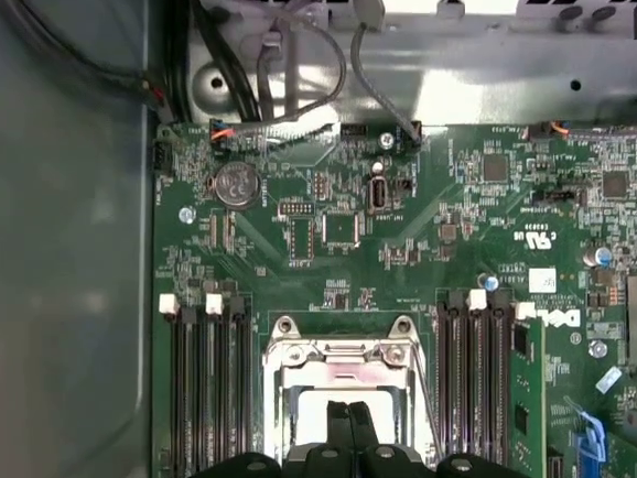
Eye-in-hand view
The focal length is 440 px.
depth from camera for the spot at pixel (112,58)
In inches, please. 6.8in
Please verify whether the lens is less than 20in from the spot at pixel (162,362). yes
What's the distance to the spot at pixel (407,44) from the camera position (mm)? 223mm
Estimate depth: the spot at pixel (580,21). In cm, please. 22.2cm
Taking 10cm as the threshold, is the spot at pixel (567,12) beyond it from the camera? yes
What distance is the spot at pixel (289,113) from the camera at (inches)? 8.7in
